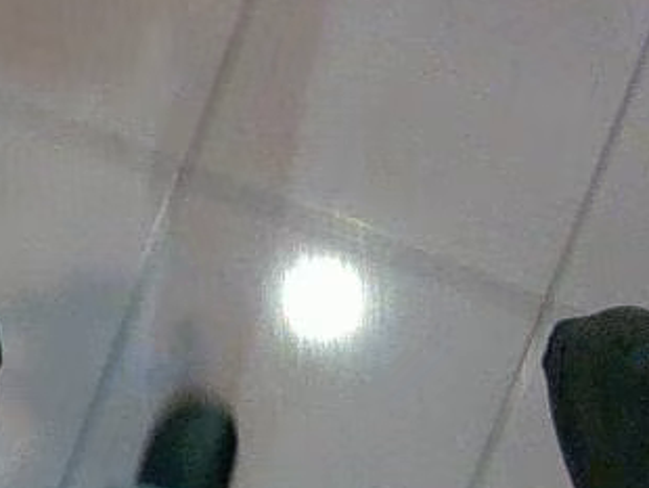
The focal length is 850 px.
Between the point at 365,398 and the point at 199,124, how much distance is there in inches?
9.21

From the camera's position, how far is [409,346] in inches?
25.01

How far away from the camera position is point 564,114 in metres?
0.661

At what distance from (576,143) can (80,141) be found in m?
0.361

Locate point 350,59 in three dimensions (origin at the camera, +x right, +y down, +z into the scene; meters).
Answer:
(0.017, -0.134, 0.644)

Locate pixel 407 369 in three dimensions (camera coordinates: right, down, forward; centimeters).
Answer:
(5.9, 9.2, 63.3)

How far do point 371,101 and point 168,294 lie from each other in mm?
204

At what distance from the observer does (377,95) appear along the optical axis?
2.117 feet

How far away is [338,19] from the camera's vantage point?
0.645 metres

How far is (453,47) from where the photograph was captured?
2.144ft

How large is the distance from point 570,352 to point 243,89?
1.822ft

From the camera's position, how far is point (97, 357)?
0.603m

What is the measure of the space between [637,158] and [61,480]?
480mm

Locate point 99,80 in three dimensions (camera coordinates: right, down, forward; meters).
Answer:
(-0.165, -0.121, 0.621)

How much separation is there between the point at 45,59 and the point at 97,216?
0.123m

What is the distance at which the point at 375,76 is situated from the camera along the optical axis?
0.646 m

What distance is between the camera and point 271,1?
0.641m

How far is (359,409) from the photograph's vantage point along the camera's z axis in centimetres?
62.6
